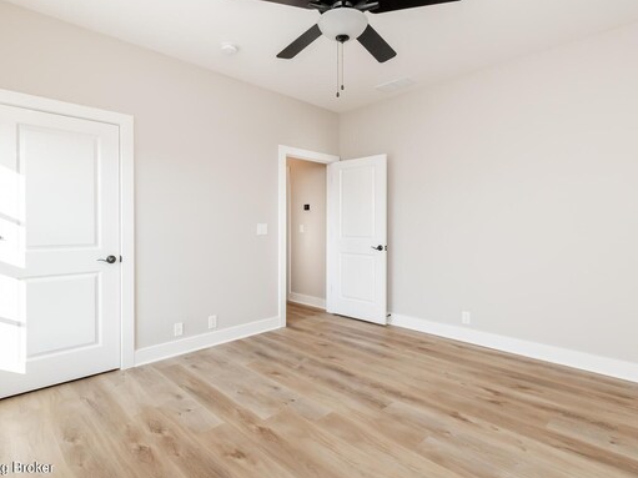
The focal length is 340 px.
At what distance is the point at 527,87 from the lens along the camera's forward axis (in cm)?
335

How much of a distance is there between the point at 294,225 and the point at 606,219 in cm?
413

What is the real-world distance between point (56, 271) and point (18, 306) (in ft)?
1.11

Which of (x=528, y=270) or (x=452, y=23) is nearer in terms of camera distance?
(x=452, y=23)

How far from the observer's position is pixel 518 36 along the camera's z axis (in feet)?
9.83

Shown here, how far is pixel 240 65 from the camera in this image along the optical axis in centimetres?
350

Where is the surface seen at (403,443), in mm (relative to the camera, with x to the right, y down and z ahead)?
(496, 1198, 2025)

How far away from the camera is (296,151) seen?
175 inches

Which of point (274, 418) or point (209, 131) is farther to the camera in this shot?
point (209, 131)

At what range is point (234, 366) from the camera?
10.3ft

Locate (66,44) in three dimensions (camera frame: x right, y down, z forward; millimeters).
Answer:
(-2025, -1563, 2758)

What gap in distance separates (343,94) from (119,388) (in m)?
3.87

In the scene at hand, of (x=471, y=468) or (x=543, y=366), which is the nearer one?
(x=471, y=468)

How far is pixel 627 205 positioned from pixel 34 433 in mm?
4616

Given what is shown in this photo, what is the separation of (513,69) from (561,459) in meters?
3.34

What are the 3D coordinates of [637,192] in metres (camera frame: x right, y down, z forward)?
(2.61, -0.38, 2.83)

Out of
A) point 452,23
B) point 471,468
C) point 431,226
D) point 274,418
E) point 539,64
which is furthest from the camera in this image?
point 431,226

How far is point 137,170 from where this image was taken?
123 inches

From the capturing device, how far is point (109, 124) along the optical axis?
296cm

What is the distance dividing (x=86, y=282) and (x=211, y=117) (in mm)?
1978

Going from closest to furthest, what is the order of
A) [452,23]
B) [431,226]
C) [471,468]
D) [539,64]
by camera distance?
[471,468], [452,23], [539,64], [431,226]

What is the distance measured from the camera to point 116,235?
3018mm

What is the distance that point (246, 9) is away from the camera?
102 inches
